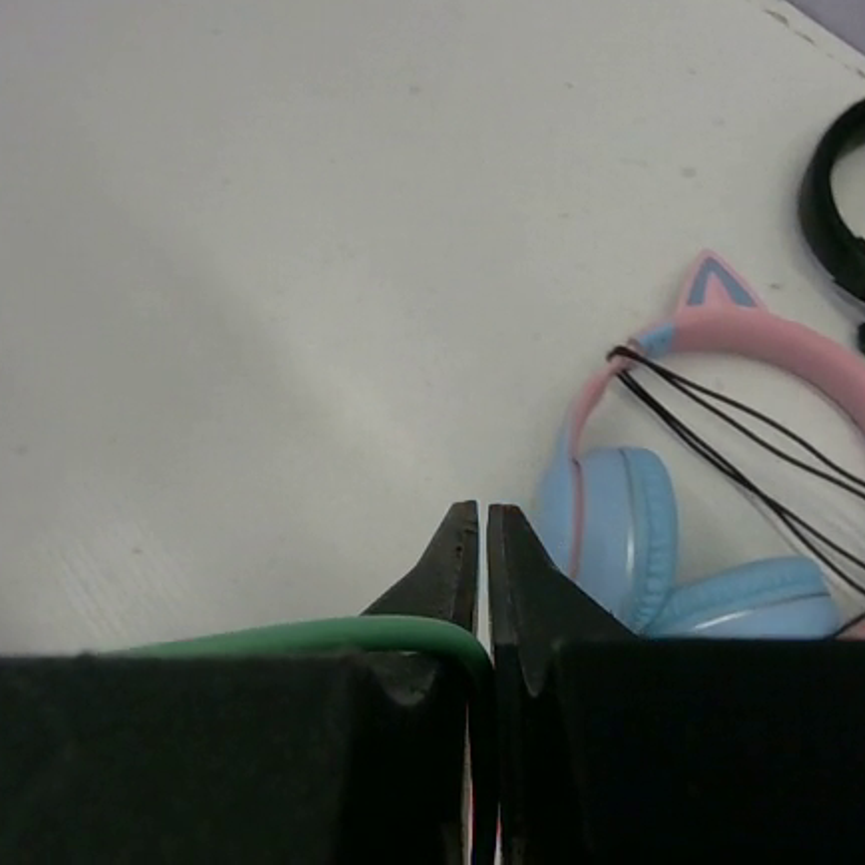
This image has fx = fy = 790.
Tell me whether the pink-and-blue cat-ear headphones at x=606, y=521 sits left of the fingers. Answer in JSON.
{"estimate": false}

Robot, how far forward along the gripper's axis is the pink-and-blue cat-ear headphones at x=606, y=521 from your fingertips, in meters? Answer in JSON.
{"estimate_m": 0.088}

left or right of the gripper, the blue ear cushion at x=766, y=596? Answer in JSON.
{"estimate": "right"}

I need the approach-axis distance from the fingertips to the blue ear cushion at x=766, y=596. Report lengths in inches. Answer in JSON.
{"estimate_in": 2.3}

